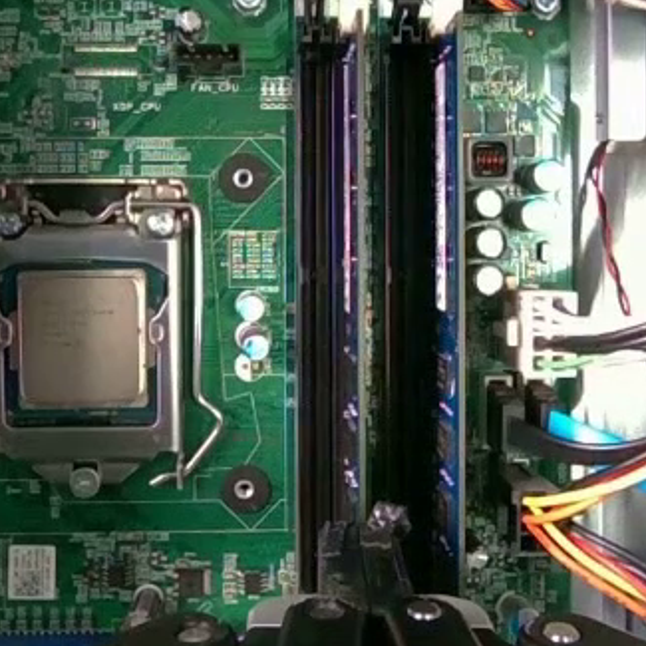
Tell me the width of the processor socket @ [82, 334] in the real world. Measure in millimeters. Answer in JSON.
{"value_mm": 29}
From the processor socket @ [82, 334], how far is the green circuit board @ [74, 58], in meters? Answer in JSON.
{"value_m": 0.066}
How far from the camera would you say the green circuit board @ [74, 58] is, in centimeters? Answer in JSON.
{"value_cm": 18.9}
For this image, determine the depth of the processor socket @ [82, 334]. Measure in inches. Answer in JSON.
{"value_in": 7.2}
